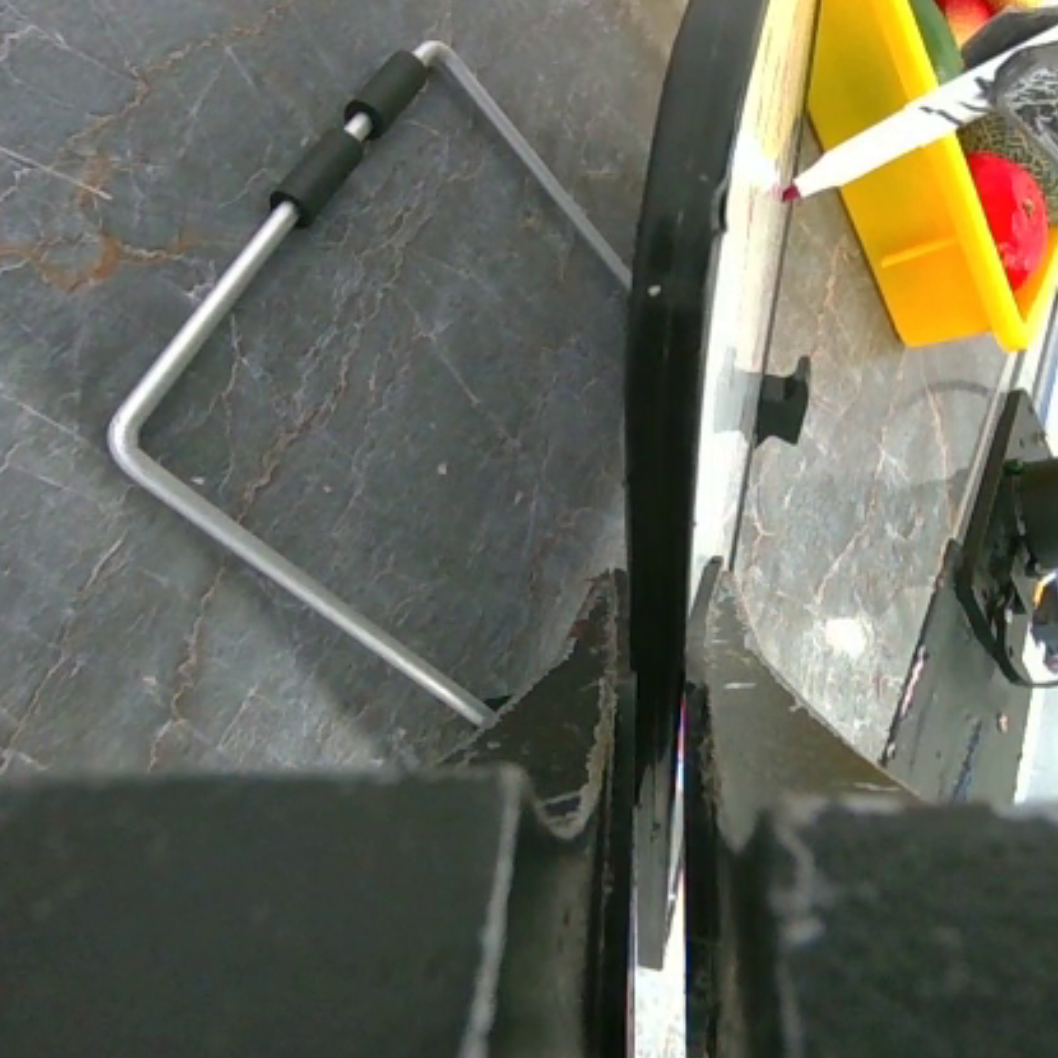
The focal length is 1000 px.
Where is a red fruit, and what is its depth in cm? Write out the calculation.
Location: (1008, 195)
Endpoints: (997, 156), (1034, 267)
Apparent span = √((1034 − 997)² + (267 − 156)²) = 117 px
Actual span ≈ 5.7 cm
Depth = focal length × actual span / apparent span = 1000 × 5.7 / 117 = 48.7 cm
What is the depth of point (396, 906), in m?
0.032
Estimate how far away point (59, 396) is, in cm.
17.8
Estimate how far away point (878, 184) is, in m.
0.466
